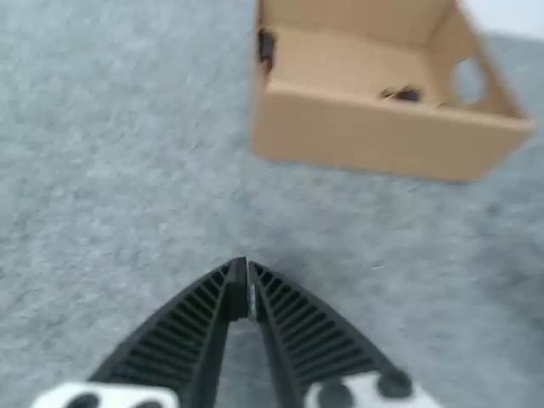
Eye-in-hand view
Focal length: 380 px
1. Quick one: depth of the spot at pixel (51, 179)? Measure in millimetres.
240 millimetres
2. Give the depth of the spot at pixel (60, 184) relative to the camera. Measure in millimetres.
240 millimetres
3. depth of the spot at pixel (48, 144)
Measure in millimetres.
254 millimetres
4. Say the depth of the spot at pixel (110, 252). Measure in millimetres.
223 millimetres
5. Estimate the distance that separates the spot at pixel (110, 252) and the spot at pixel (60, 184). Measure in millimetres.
57 millimetres
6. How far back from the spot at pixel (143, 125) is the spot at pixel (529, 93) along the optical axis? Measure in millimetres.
139 millimetres
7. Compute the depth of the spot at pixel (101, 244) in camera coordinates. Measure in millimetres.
224 millimetres
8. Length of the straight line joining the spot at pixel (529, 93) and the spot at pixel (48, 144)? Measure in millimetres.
466 millimetres
